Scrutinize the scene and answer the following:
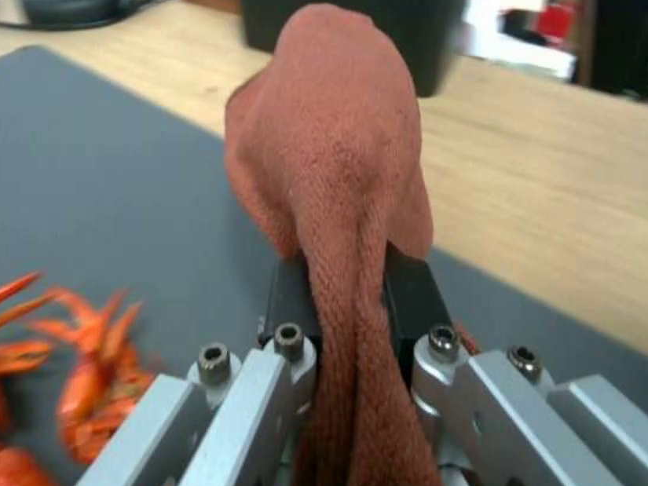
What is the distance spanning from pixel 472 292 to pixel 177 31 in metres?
0.43

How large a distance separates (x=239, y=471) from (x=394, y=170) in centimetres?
8.8

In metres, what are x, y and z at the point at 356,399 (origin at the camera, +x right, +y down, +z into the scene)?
(0.008, 0.030, 0.097)

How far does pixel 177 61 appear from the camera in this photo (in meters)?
0.42

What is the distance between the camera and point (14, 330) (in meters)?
0.21

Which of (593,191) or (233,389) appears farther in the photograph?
(593,191)

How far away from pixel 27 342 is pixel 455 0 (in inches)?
14.79

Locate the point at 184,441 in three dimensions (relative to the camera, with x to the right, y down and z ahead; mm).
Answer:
(-28, 30, 77)

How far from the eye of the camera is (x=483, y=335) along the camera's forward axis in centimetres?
21.3

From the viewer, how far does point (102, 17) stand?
0.48 metres

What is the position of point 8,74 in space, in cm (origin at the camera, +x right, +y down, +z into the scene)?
(-34.0, -13.6, 39.7)

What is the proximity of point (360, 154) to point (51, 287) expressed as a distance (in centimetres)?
21.1

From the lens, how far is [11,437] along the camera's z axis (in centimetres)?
17.3

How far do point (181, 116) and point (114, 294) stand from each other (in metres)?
0.17

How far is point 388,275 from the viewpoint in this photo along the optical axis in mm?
115

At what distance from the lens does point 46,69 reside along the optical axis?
407mm

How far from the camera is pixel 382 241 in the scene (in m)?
0.12

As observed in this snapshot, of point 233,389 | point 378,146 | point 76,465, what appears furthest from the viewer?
point 76,465

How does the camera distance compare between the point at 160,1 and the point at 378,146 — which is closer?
the point at 378,146

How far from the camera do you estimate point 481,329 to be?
216 millimetres

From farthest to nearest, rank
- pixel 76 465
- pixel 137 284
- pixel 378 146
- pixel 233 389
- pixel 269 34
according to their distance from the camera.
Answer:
pixel 269 34 > pixel 137 284 > pixel 76 465 > pixel 378 146 > pixel 233 389

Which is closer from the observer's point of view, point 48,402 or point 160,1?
point 48,402

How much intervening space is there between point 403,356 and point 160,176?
0.25 m
